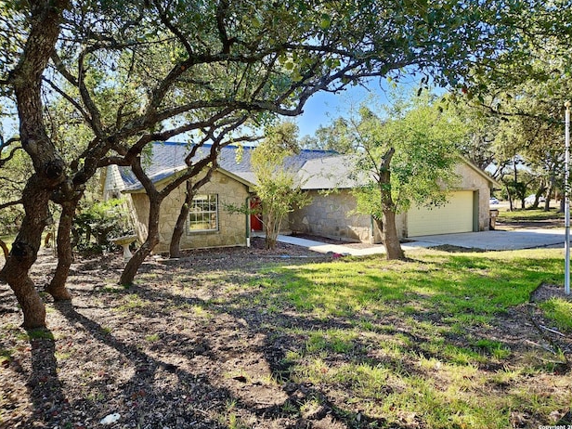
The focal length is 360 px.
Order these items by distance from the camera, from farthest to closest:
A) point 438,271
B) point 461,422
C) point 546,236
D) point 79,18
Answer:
point 546,236
point 438,271
point 79,18
point 461,422

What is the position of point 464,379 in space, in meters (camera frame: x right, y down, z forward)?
(1.43, 1.32, 2.85)

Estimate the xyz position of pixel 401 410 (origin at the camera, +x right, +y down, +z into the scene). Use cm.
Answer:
(80, 136, 247)

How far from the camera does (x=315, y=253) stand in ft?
39.0

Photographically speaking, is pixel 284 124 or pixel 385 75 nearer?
pixel 385 75

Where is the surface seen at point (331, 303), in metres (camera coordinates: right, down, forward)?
(0.65, 1.28, 5.16)

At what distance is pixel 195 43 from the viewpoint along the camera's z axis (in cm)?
511

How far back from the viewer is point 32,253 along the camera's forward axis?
3.71m

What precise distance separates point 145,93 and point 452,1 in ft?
20.2

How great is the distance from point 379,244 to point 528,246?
4.80 m

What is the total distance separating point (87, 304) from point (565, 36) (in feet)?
24.5

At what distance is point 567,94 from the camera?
7563 millimetres

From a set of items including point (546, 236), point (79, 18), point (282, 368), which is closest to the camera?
point (282, 368)

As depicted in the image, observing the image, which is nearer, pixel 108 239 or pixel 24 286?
pixel 24 286

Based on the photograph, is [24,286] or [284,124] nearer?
[24,286]

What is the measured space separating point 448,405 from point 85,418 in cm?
252

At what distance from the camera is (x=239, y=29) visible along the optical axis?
407cm

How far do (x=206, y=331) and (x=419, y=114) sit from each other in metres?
7.06

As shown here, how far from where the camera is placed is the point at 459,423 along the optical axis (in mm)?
2308

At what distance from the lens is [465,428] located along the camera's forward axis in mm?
2265

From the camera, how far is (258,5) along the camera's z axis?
3.51m

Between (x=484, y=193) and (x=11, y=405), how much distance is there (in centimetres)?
1836

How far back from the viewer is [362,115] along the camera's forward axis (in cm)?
909
